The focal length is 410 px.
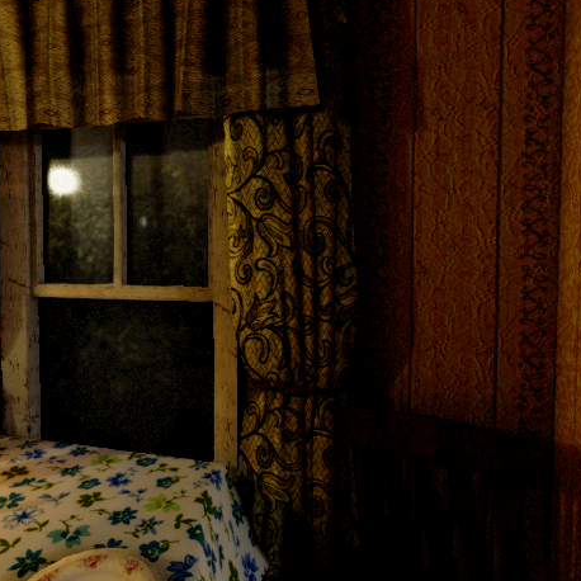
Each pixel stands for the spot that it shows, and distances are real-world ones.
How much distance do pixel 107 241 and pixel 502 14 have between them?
65.3 inches

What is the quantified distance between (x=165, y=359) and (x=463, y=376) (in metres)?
1.13

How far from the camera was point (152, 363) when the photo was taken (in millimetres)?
1688

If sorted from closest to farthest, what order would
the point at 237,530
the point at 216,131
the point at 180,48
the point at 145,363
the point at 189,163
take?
the point at 180,48 → the point at 237,530 → the point at 216,131 → the point at 189,163 → the point at 145,363

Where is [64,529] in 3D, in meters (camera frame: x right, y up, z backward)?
(-0.60, -0.63, -1.09)

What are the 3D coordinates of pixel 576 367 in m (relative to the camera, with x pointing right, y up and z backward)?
(0.83, -0.22, -1.24)

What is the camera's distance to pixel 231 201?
1.36 metres

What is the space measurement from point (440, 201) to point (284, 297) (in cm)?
62

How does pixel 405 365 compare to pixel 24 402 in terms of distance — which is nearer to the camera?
pixel 405 365

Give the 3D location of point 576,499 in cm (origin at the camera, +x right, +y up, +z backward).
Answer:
(82, -60, -125)

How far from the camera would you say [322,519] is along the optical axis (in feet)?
4.50

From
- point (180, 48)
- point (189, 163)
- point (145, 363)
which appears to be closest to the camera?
point (180, 48)

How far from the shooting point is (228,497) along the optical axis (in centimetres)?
138

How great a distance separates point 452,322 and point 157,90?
126cm

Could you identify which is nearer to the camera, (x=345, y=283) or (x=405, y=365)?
(x=345, y=283)

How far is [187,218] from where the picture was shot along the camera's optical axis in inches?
63.1

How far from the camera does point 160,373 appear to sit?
169 cm

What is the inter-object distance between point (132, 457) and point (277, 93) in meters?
1.34

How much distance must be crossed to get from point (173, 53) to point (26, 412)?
159 cm

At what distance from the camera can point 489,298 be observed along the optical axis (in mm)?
1381

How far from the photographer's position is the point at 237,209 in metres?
1.35

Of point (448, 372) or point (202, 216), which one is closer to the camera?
point (448, 372)

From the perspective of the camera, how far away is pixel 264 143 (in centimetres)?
129
